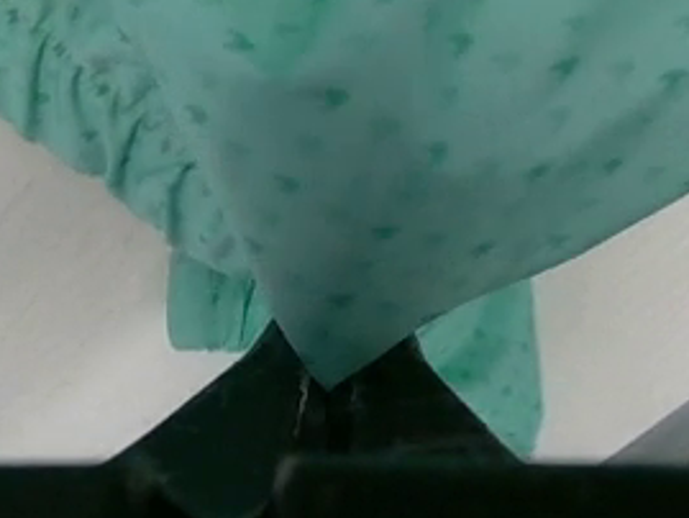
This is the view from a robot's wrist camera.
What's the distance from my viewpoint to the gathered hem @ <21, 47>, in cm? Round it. About 19 cm
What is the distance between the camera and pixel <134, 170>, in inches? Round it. About 8 in
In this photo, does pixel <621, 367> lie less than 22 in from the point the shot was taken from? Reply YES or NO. YES
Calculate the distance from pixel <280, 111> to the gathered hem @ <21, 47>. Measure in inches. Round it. About 4 in
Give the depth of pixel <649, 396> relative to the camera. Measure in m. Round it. About 0.26 m
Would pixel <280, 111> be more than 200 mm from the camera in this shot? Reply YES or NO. NO
